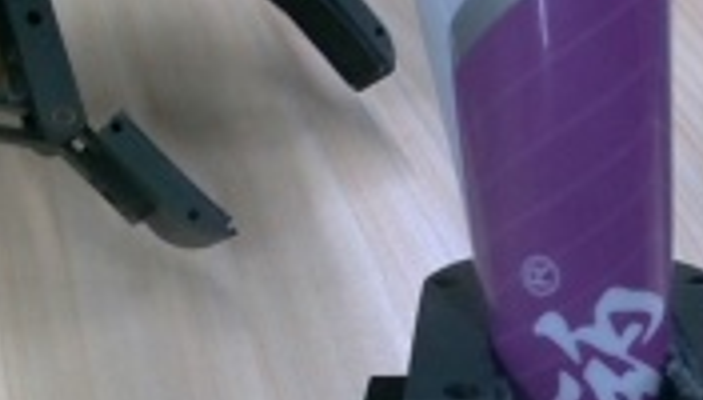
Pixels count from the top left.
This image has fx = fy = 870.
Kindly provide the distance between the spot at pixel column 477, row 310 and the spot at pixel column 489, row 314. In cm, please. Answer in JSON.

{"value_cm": 0.8}

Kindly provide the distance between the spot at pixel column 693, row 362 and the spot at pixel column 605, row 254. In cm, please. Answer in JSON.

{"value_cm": 1.4}

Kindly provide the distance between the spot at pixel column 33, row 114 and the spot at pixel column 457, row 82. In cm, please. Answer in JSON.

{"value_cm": 15.3}

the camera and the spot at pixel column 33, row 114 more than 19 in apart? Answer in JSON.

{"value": false}

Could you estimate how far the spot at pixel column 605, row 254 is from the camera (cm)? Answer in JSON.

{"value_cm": 7.5}

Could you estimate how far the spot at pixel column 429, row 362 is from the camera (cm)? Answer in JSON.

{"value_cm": 8.0}

